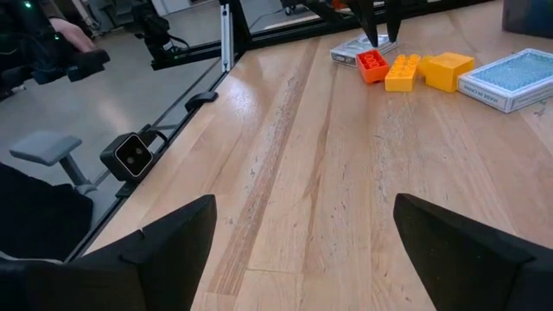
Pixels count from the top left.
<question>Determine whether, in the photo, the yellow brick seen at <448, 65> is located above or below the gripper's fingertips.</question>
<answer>above</answer>
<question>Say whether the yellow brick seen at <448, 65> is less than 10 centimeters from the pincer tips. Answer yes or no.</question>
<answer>no</answer>
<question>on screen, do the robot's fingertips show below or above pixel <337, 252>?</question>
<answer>above</answer>
